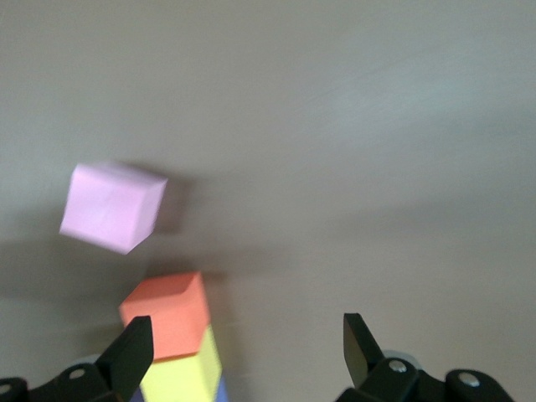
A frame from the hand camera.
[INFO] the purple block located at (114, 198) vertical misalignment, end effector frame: Up: 49 mm
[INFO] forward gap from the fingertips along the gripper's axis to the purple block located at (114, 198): 119 mm
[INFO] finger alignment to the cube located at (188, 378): Left: 65 mm and down: 124 mm
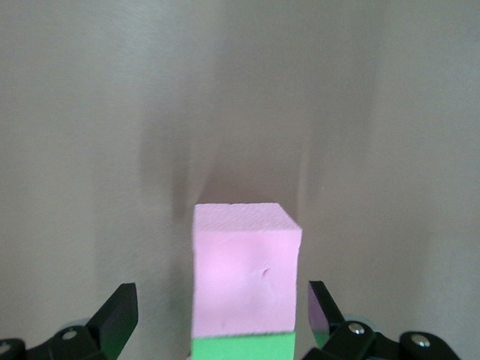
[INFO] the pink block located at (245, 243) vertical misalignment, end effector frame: Up: 27 mm
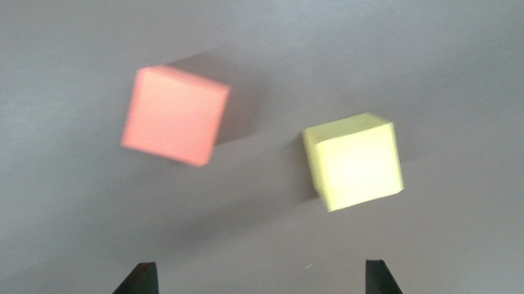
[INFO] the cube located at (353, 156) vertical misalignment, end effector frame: Up: 31 mm
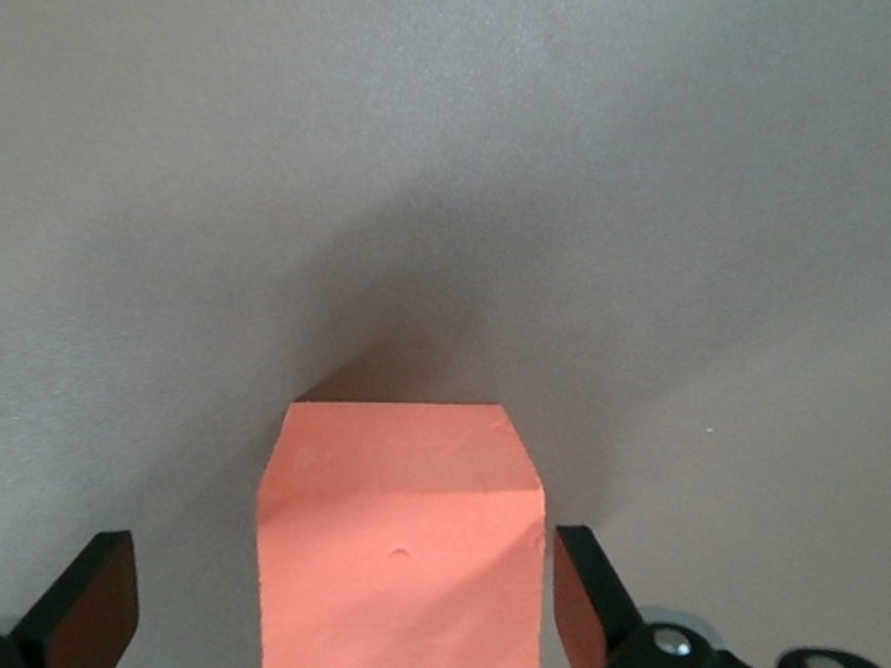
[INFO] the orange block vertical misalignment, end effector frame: Up: 11 mm
